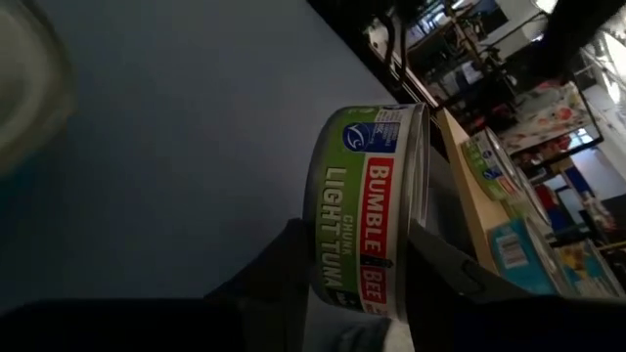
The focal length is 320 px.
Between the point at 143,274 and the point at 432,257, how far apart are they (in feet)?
0.312

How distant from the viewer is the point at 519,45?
4.441 meters

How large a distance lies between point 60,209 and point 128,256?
0.083 feet

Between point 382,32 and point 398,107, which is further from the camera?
point 382,32

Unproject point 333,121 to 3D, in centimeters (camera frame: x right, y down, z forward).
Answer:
(0.6, -1.9, 11.0)

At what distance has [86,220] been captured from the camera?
0.341ft

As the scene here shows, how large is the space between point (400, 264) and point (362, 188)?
24 millimetres

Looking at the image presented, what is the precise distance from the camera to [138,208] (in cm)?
11.8

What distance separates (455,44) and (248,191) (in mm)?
5038

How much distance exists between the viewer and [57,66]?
0.086m

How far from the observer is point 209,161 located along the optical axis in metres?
0.153

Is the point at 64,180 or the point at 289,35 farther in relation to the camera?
the point at 289,35

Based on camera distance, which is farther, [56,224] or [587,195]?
[587,195]

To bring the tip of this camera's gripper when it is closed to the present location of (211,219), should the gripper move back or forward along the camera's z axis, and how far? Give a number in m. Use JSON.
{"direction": "forward", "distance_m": 0.030}

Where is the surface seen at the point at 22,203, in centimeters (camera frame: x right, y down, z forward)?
(-8.7, 0.8, 9.4)

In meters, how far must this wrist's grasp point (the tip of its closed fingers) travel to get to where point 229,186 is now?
0.070

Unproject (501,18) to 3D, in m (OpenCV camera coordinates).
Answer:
(2.608, -2.238, 4.402)

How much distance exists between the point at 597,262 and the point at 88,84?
0.408 meters

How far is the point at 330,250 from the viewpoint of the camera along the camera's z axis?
0.097 meters

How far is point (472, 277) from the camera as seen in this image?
66 mm

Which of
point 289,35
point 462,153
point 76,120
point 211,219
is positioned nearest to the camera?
point 76,120

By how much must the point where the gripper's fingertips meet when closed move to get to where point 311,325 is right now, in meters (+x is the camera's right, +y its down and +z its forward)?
(-0.012, 0.052, 0.043)

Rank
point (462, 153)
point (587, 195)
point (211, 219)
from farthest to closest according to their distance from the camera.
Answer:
point (587, 195) > point (462, 153) > point (211, 219)

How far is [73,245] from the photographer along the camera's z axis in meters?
0.099

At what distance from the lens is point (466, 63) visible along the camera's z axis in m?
4.452

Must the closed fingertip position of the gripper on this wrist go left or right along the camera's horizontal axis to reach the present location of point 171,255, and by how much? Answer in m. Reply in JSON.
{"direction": "left", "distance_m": 0.064}

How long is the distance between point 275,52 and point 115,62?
12.9cm
